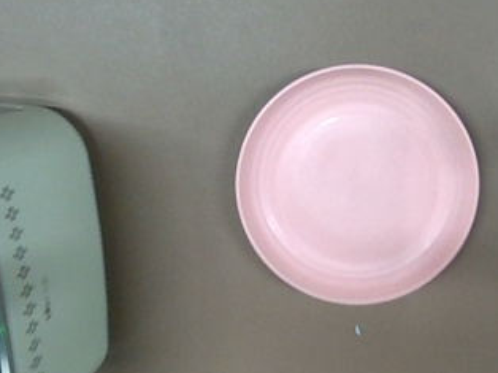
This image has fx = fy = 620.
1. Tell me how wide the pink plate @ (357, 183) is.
7.9 in
